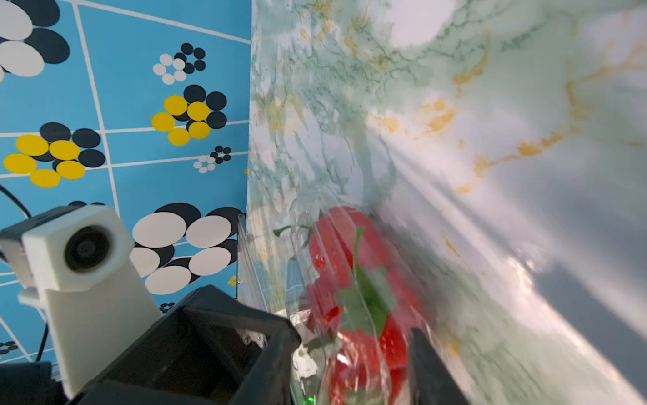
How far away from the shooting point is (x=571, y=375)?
90mm

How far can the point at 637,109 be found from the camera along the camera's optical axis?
6.5cm

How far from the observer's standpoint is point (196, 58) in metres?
0.392

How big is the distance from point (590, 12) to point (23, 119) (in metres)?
0.508

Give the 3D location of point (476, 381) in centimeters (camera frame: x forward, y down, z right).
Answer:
(12.2, 6.4, 6.0)

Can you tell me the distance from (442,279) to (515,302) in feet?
0.101

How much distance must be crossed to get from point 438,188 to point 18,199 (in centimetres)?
52.9

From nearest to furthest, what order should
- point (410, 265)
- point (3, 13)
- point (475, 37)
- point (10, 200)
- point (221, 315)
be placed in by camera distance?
point (475, 37) → point (410, 265) → point (221, 315) → point (3, 13) → point (10, 200)

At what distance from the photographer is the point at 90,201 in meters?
0.459

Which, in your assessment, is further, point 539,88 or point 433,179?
point 433,179

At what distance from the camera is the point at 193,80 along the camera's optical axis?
1.336ft

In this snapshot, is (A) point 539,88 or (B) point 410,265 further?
(B) point 410,265

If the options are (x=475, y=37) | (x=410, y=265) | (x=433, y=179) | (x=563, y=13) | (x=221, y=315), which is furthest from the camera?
(x=221, y=315)

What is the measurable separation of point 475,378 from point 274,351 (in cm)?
8.5

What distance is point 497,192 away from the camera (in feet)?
0.329

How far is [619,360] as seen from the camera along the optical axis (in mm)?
79

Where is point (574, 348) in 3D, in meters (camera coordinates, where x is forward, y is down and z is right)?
(0.088, 0.039, 0.072)

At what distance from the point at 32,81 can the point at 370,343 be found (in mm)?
438

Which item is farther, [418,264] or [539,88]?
[418,264]

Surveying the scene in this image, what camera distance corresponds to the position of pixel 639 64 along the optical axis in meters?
0.064

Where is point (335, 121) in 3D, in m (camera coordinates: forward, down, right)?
(0.191, -0.049, 0.008)

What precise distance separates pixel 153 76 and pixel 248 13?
0.142 meters

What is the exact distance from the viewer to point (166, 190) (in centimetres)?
49.9
